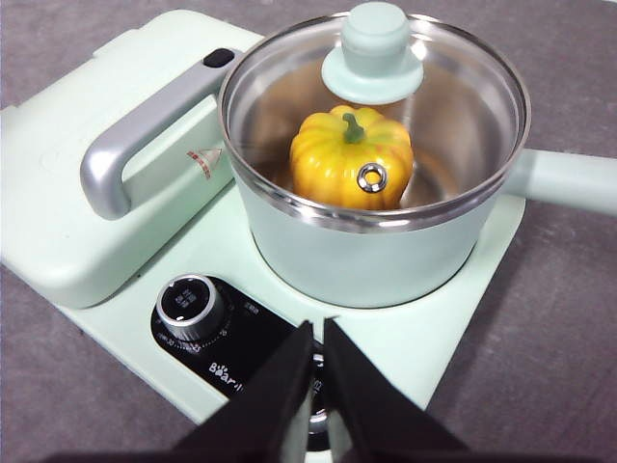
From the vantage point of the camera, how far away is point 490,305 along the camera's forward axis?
316 millimetres

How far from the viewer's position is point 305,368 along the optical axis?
9.6 cm

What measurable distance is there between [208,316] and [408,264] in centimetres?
11.2

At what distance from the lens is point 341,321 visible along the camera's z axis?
0.835 feet

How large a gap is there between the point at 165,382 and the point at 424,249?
15.6 centimetres

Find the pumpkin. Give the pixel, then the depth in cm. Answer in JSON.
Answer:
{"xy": [349, 159], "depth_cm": 25.5}

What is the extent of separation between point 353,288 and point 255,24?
1.444 ft

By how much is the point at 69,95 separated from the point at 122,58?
5.2 centimetres

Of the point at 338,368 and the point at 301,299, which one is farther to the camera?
the point at 301,299

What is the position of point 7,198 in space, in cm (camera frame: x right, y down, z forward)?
(-19.5, -2.0, 27.5)

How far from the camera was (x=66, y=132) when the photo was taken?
12.17 inches

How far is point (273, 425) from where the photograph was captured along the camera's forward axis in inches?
2.86

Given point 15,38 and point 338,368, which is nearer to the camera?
point 338,368

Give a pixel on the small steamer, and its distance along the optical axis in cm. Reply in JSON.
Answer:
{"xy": [376, 242], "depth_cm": 20.1}

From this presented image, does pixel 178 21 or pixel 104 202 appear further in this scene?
pixel 178 21

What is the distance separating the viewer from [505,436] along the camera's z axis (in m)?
0.266

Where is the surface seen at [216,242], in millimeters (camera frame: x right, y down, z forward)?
(-66, 8, 289)

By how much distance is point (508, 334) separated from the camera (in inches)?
11.92

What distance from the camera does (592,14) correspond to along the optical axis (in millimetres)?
530
